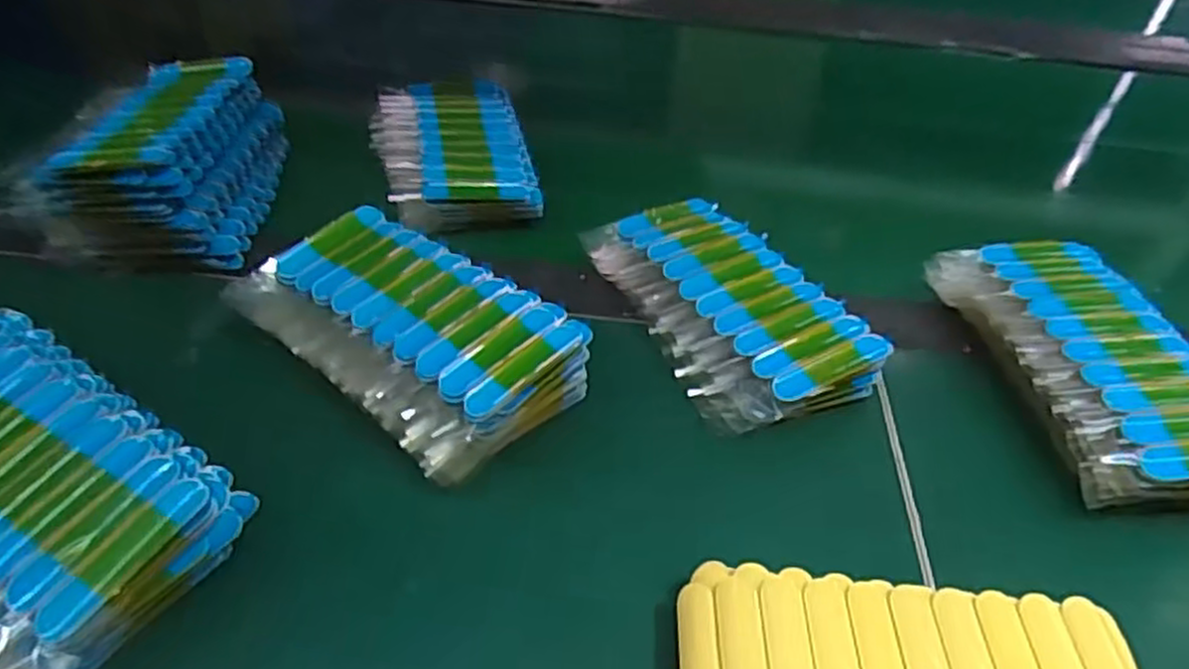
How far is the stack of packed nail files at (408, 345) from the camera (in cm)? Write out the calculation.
Opposite edges: (311, 233), (536, 428)
True size ≈ 13.9 cm
Apparent size = √((536 − 311)² + (428 − 233)²) = 298 px
Focal length ≈ 780 px
Depth = focal length × true size ÷ apparent size = 780 × 13.9 ÷ 298 = 36.4 cm
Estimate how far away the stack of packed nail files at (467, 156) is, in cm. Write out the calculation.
Opposite edges: (377, 156), (531, 157)
True size ≈ 10.0 cm
Apparent size = √((531 − 377)² + (157 − 156)²) = 154 px
Depth = focal length × true size ÷ apparent size = 780 × 10.0 ÷ 154 = 50.6 cm
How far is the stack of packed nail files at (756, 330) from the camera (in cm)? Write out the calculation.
Opposite edges: (606, 224), (830, 407)
True size ≈ 14.9 cm
Apparent size = √((830 − 606)² + (407 − 224)²) = 289 px
Depth = focal length × true size ÷ apparent size = 780 × 14.9 ÷ 289 = 40.2 cm
